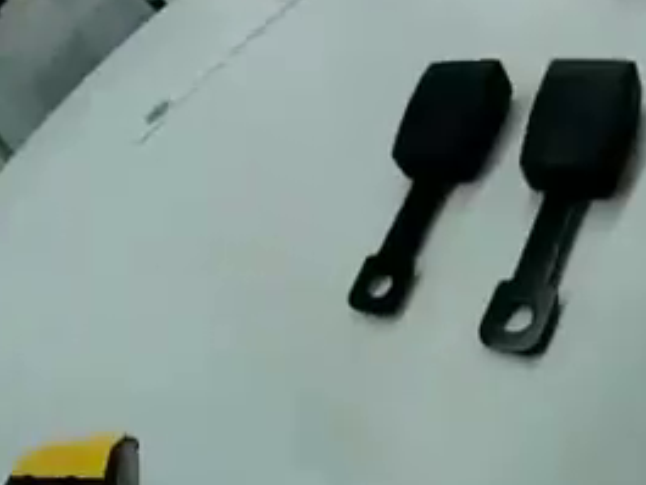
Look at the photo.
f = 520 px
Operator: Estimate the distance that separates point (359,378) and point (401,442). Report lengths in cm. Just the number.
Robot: 3.6
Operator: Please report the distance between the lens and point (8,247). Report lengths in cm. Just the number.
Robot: 53.6
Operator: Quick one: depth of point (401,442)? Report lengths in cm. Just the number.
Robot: 19.1
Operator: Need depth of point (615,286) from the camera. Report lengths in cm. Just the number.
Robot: 18.0
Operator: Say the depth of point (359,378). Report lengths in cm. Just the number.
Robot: 21.8
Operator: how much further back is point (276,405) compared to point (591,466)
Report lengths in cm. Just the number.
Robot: 8.3
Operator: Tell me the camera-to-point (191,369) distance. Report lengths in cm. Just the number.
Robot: 27.2
